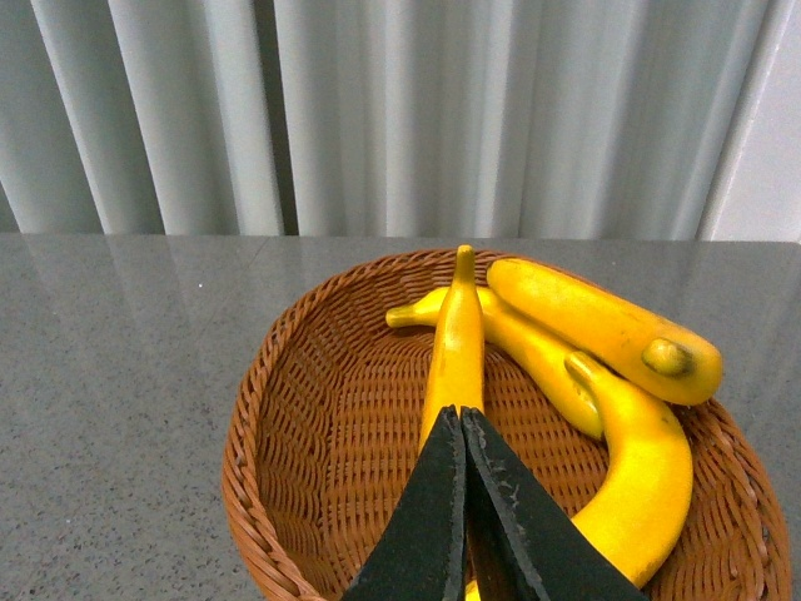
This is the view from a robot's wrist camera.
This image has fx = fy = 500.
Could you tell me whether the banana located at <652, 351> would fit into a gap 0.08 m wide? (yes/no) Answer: Yes
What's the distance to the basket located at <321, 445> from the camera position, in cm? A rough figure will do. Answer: Approximately 30 cm
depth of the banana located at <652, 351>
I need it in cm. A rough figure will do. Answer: Approximately 21 cm
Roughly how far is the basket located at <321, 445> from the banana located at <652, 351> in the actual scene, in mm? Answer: Approximately 194 mm
